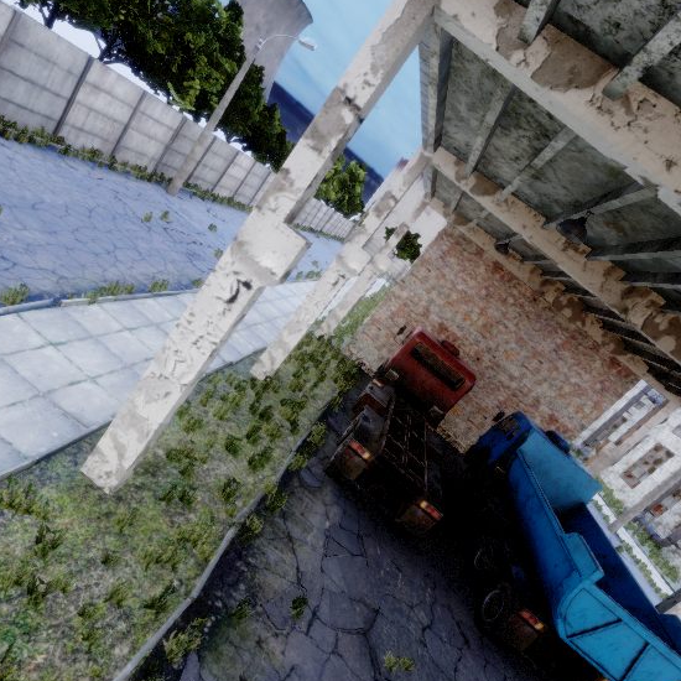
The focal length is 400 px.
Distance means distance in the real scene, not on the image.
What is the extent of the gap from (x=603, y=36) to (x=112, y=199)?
16.7 meters

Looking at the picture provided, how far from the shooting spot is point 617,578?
9987mm

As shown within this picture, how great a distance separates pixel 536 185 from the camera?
26.5ft

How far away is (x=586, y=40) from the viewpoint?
3818 mm

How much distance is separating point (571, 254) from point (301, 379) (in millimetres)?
8733

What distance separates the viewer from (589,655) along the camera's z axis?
782 centimetres

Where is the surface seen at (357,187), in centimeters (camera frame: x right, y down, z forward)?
(264, -2377, 6153)

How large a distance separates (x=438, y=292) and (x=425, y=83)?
11349mm

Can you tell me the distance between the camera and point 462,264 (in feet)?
57.1

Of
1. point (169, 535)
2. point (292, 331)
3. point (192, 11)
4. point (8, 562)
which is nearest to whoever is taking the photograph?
point (8, 562)

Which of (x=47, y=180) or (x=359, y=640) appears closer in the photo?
(x=359, y=640)

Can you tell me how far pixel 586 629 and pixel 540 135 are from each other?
9.19 m

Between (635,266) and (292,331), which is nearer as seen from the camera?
(635,266)

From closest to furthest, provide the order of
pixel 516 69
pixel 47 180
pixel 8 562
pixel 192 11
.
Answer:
pixel 516 69
pixel 8 562
pixel 47 180
pixel 192 11

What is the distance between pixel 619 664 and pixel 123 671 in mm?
8974

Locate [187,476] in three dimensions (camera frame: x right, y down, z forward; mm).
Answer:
(-2760, 2450, 7201)

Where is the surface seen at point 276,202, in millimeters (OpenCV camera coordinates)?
(-760, -1652, 4748)

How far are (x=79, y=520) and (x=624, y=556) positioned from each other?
94.8ft

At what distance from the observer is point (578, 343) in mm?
16960

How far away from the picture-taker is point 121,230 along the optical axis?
13937 mm

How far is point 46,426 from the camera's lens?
6304mm

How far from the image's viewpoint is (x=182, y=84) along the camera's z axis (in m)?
22.3

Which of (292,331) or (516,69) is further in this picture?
(292,331)
